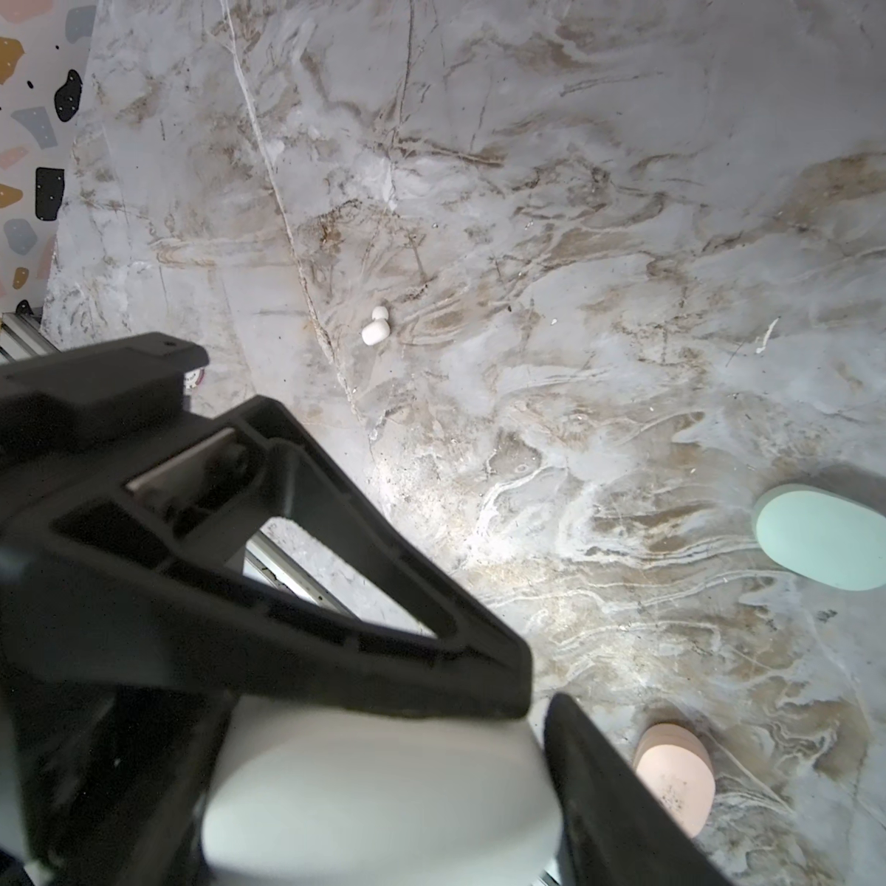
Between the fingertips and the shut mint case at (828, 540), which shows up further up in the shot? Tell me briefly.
In the shot, the shut mint case at (828, 540) appears further up.

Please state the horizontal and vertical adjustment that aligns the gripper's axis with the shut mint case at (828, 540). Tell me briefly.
Move 22.0 cm right and 6.5 cm down.

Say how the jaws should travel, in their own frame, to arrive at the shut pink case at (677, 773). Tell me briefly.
Looks like 17.1 cm right, 20.7 cm down and 11.3 cm forward.

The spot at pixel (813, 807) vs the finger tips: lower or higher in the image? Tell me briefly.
In the image, the spot at pixel (813, 807) appears lower than the finger tips.

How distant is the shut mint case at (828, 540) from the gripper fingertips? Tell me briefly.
Something like 26.6 cm.

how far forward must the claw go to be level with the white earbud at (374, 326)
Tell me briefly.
Something like 30.1 cm.

